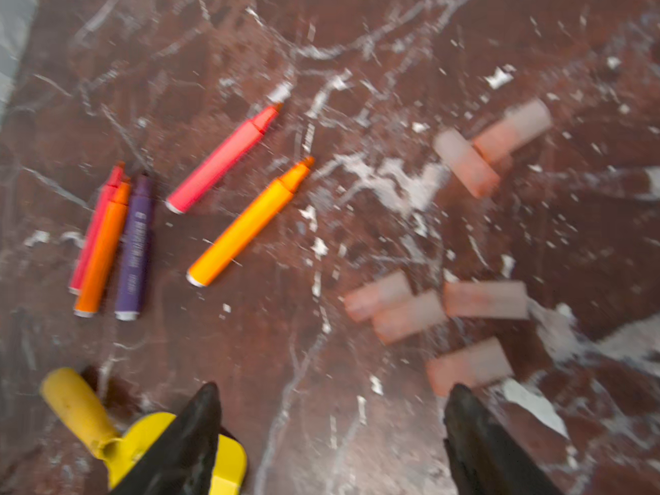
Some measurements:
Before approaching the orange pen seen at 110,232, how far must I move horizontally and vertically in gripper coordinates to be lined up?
It's 0.198 m left and 0.076 m down in the gripper's frame.
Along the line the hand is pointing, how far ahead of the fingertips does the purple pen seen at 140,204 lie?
Around 0.211 m forward.
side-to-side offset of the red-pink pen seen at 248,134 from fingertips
Just about 0.058 m left.
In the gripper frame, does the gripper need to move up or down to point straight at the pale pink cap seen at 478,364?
Go down.
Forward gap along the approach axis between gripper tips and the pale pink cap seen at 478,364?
0.049 m ahead.
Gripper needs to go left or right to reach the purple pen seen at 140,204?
Confirmed: left.
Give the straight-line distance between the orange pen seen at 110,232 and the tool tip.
Distance is 0.300 m.
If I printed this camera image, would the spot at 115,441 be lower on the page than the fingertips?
Yes.
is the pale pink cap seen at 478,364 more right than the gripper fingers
yes
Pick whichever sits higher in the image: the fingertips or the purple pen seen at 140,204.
In the image, the purple pen seen at 140,204 appears higher than the fingertips.
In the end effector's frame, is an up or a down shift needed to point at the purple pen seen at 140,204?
In the end effector's frame, the vertical direction toward the purple pen seen at 140,204 is down.
